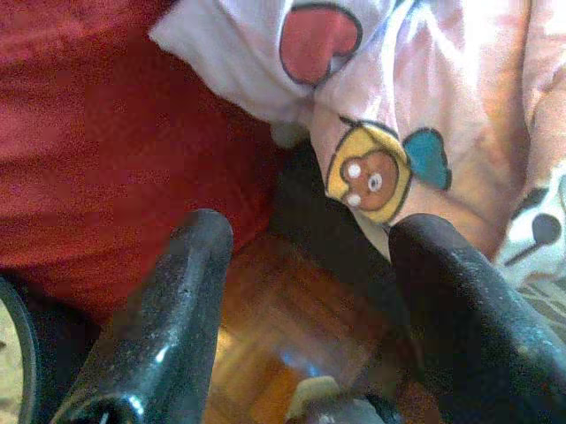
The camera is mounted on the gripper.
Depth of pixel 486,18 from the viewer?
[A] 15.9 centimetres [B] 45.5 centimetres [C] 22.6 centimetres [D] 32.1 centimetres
C
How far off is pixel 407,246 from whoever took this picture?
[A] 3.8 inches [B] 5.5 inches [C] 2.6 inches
A
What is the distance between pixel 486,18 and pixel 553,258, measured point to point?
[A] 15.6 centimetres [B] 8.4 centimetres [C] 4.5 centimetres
A
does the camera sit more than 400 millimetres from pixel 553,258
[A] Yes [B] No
B
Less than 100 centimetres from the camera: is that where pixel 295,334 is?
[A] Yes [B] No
A
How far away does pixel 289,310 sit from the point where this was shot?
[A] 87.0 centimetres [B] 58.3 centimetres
B
